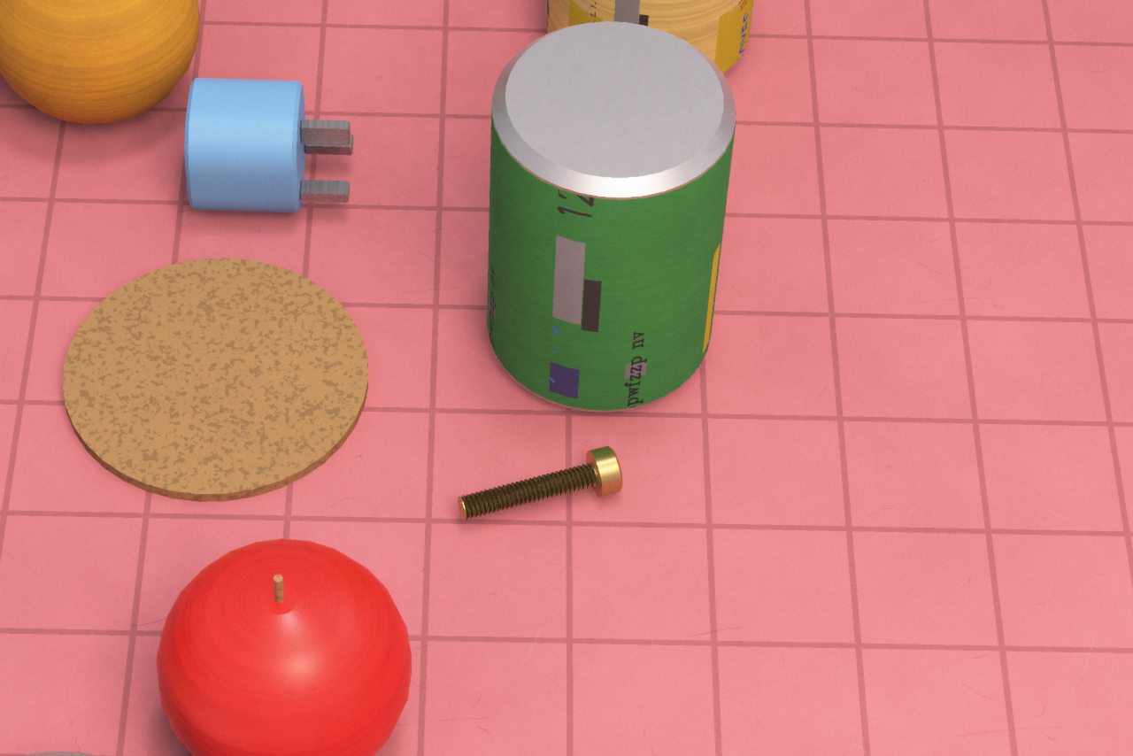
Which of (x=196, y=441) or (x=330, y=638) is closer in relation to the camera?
(x=330, y=638)

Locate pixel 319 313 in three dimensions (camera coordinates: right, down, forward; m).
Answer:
(-0.082, -0.021, 0.940)

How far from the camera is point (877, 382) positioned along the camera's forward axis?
93.5cm

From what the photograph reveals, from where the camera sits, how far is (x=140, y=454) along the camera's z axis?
90.0 centimetres

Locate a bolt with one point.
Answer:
[544, 486]

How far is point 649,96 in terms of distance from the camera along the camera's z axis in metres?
0.860

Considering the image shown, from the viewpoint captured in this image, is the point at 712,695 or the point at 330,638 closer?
the point at 330,638

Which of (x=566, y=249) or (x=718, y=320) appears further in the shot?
(x=718, y=320)

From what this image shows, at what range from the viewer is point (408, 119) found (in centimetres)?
100.3

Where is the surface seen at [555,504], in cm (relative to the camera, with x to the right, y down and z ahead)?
(-0.3, 4.0, 89.9)

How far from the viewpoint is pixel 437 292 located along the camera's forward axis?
3.125 feet

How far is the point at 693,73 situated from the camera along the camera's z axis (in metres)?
0.867

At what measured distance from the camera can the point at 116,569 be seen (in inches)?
34.54

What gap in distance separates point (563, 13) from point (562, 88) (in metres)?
0.147

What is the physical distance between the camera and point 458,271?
3.146ft

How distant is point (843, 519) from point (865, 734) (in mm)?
79

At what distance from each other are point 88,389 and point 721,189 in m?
0.216

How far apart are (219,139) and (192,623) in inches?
8.17

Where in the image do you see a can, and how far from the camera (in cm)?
[606, 213], 84.4 cm
